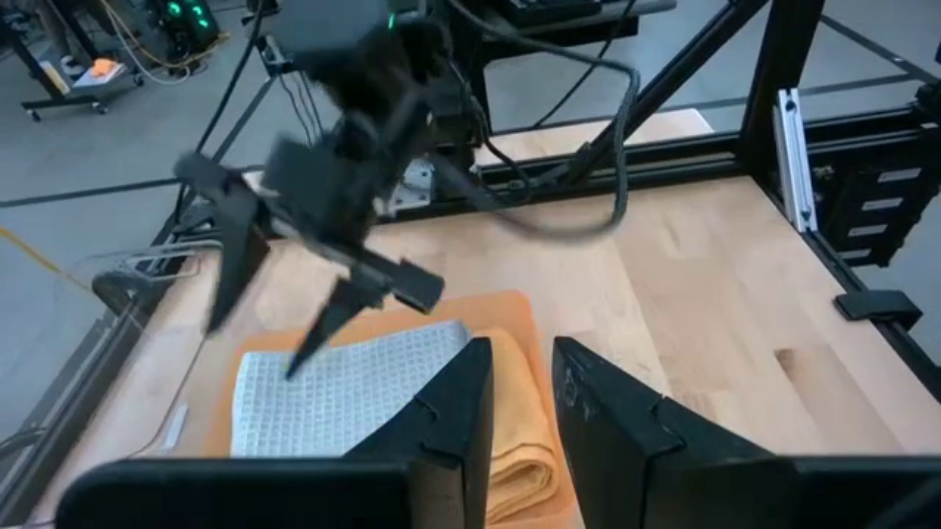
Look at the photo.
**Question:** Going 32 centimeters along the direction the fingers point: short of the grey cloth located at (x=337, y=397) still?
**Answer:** no

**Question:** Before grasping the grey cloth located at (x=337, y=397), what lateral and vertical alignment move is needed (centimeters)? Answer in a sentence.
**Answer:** You'd go 10.9 centimeters to the left and 14.7 centimeters down.

